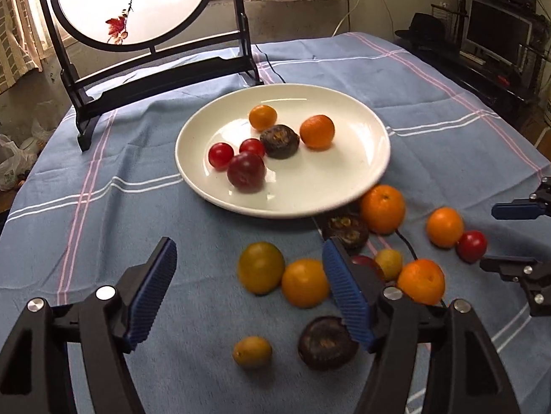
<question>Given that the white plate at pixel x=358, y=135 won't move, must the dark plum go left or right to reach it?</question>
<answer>right</answer>
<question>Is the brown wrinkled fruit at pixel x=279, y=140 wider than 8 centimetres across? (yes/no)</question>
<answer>no</answer>
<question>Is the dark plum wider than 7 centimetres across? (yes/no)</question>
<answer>no</answer>
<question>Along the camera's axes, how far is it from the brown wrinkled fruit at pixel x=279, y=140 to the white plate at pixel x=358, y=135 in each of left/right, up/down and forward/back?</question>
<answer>right 10.8 centimetres, up 1.2 centimetres, forward 2.0 centimetres</answer>
